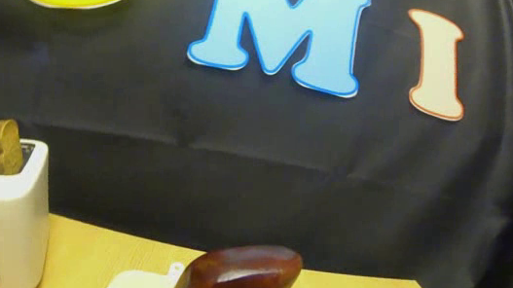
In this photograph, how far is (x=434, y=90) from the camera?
66.5cm

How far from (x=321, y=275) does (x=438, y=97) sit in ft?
1.77

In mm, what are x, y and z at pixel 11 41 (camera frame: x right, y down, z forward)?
(-461, -255, 450)

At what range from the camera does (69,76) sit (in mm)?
498

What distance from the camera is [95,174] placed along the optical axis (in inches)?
21.32

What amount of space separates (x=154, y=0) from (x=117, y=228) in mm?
526

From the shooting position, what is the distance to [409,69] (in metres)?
0.65

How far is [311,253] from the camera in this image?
2.131 ft

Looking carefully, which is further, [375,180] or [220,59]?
[375,180]

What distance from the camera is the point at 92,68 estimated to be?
1.666ft

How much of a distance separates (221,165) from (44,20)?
0.48m

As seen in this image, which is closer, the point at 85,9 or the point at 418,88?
the point at 85,9

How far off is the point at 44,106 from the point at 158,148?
0.25 metres

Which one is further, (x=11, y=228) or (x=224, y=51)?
(x=224, y=51)

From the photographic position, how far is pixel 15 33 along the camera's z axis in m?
0.45

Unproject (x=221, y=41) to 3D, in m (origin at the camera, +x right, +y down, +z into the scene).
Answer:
(-0.056, -0.219, 0.559)

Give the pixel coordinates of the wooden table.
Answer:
(68, 252)

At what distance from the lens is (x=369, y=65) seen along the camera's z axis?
63.1 cm
